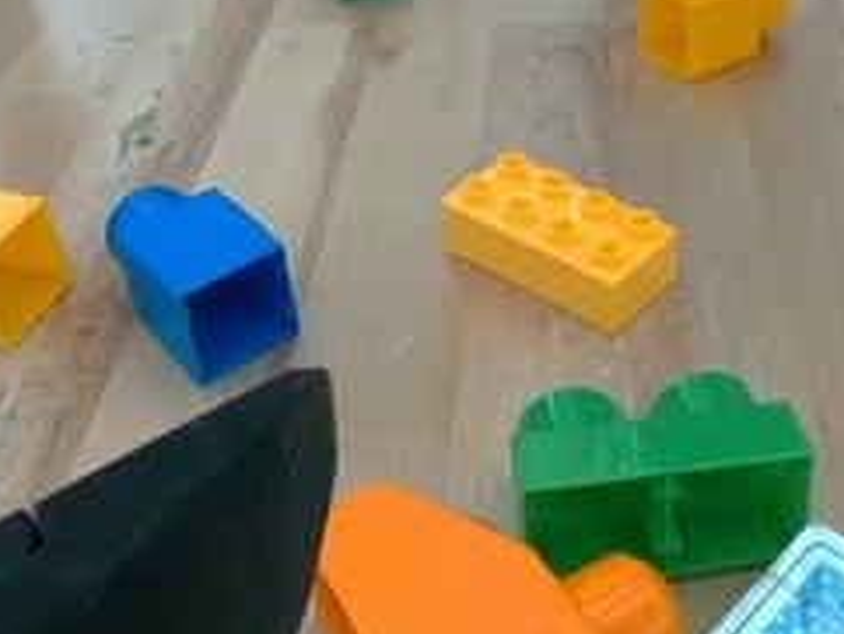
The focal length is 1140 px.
**Question:** Which direction should the green brick seen at 663,474 be nudged, right or left, to bring it sideways toward the orange brick seen at 460,628 in the picture?
**Answer:** left

**Question:** Sliding the camera sideways to centre the green brick seen at 663,474, which way should it move, right or left?
**Answer:** right

**Question:** Suppose the image is rotated 180 degrees. Which of the orange brick seen at 460,628 or the green brick seen at 663,474 would end up nearer the top edge?
**Answer:** the orange brick

**Question:** Turn the image upside down: which of the green brick seen at 663,474 or the orange brick seen at 460,628 would now appear higher?
**Answer:** the orange brick

